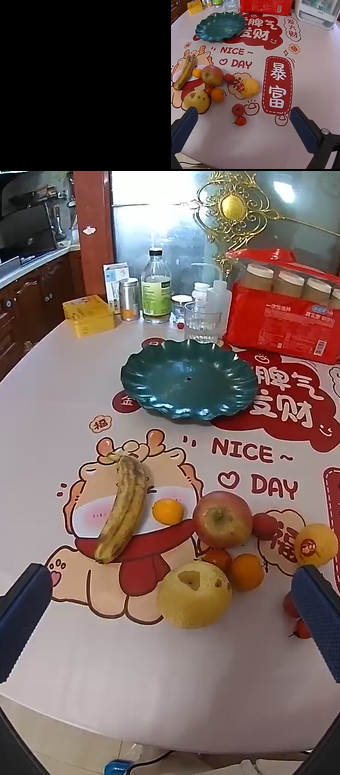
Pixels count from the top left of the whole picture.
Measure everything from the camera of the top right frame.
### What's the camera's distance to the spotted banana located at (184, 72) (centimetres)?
approx. 34.0 cm

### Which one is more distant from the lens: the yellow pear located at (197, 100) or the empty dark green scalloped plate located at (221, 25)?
the empty dark green scalloped plate

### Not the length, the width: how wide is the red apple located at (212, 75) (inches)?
approx. 2.7 in

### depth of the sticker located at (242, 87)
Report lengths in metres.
approx. 0.296 m

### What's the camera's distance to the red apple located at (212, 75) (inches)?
approx. 11.9 in

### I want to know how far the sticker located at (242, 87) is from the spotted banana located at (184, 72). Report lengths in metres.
approx. 0.209 m

